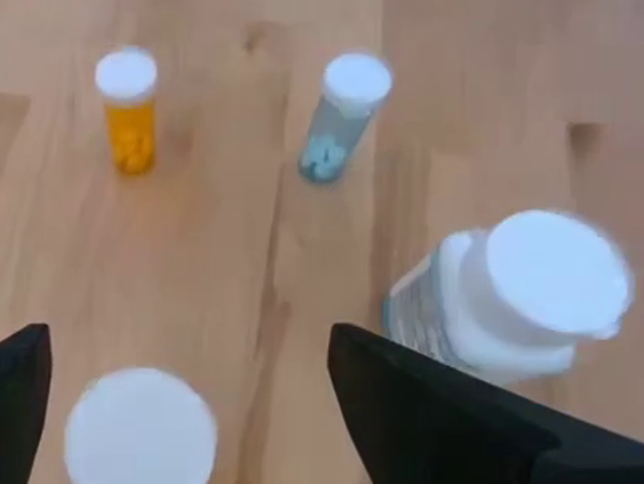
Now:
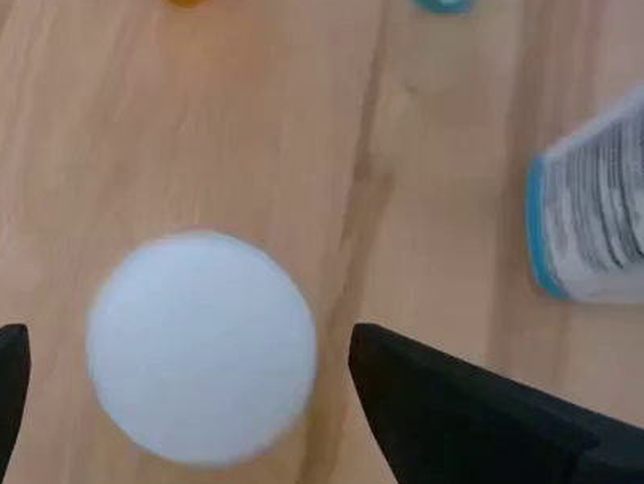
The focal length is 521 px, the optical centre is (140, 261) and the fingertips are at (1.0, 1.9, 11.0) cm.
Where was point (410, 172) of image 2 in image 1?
[303, 300]
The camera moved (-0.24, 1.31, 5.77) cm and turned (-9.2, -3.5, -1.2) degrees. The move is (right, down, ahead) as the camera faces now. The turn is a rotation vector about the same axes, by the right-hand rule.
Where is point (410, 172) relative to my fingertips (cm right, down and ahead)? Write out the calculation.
In image 1: (303, 300)
Lens distortion: small
Without the rotation = (303, 300) rotated by (9.2, 3.5, 1.2) degrees = (339, 220)
Shift in x = 339 − 410 = -71 px
Pixels from centre = 339 − 140 = 199 px
Depth = (focal length × move right − pixels from centre × move ahead) / shift = (521 × (-0.24) − 199 × 5.77) / (-71) = (-125.04 − 1148.23) / (-71) = -1273.27 / (-71) = 17.9 cm
Right of the camera ≈ 9.4 cm
Down from the camera ≈ -3.1 cm
Offset = (right, down, depth) − fingertips = (9.4, -3.1, 17.9) − (1.0, 1.9, 11.0) = (8.4, -5.0, 6.9) cm
Would the fingertips close on that exact spot? no
